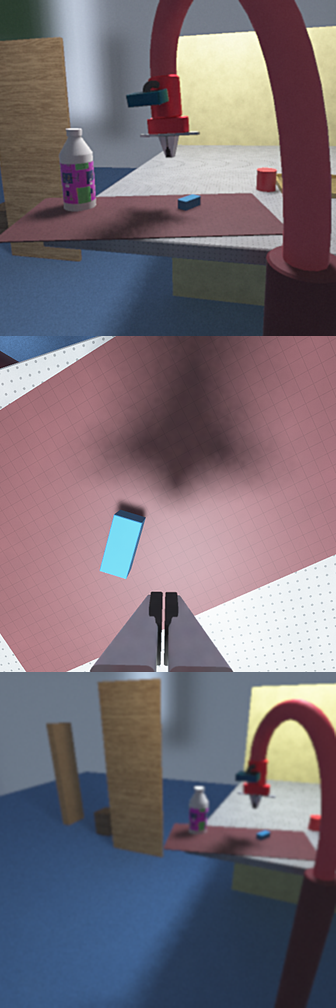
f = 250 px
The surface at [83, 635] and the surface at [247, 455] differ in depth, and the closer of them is the surface at [247, 455].
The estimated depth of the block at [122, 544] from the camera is 19.6 centimetres.
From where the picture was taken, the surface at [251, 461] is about 19.8 centimetres away.
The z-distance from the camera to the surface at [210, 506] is 20.7 centimetres.
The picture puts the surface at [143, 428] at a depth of 20.0 centimetres.
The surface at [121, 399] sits 19.7 centimetres from the camera.
